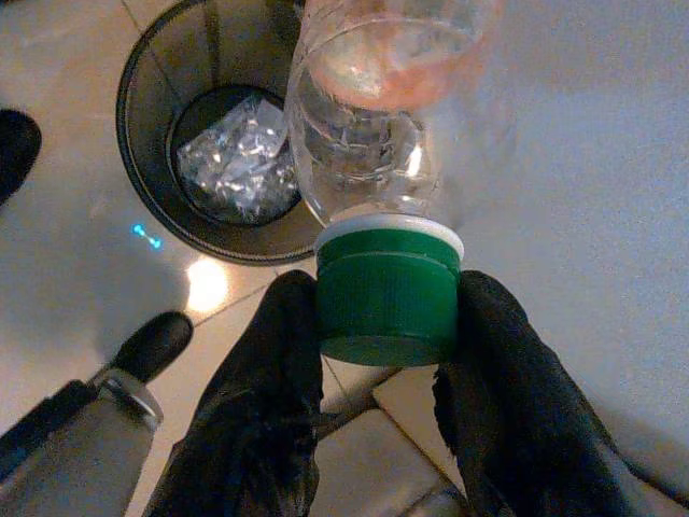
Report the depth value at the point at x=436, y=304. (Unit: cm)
about 8.0 centimetres
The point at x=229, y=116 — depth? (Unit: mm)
about 580 millimetres
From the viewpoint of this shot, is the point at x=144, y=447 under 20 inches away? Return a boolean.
true
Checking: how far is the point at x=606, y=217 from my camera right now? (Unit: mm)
about 283 millimetres
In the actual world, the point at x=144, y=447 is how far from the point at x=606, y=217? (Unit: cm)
about 36.8 centimetres
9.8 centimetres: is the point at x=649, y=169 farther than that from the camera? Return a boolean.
true
